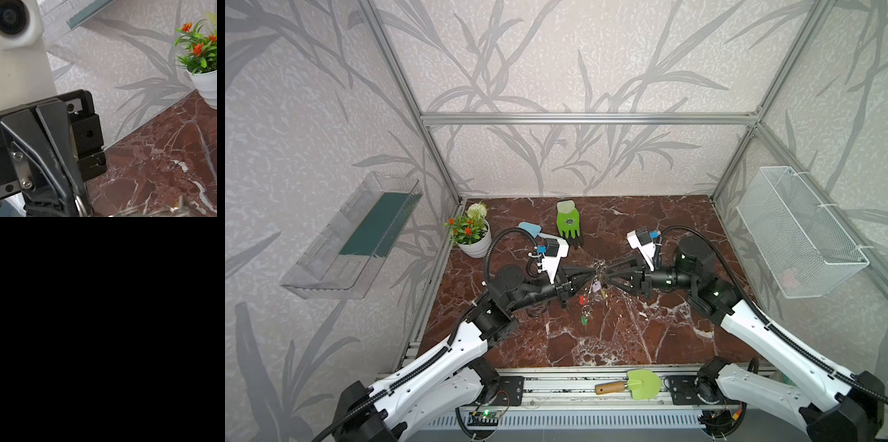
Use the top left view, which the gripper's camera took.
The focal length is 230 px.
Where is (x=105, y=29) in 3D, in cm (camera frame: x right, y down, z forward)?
(-1.1, -20.4, 69.0)

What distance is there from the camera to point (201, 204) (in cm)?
42.5

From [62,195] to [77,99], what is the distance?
0.332 ft

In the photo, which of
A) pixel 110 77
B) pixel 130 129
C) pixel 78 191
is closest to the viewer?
pixel 78 191

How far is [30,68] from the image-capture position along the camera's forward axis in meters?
0.174

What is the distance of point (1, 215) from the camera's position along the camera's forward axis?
0.691 meters

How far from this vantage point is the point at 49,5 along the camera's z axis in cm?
62.2

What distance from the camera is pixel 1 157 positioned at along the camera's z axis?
163 mm

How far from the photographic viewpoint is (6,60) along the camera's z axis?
161 millimetres

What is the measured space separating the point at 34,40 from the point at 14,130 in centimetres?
5.5

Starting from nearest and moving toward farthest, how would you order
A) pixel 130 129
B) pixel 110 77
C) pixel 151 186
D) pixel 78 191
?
pixel 78 191 → pixel 151 186 → pixel 110 77 → pixel 130 129

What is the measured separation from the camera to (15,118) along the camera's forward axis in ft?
0.491

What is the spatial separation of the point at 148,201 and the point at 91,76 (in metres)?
0.390

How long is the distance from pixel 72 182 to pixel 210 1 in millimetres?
757

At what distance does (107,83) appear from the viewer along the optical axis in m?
0.745

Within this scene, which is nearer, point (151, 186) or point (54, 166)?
point (54, 166)

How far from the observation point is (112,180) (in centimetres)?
60.1

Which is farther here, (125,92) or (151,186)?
(125,92)

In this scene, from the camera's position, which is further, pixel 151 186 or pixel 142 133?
pixel 142 133

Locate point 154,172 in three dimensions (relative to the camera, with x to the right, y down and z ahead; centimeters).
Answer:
(10.7, 14.5, 54.6)

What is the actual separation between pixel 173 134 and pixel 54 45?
0.397 metres

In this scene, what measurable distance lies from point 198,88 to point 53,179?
529 mm

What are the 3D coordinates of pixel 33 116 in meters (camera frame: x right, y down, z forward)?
(-0.050, 0.006, 0.152)
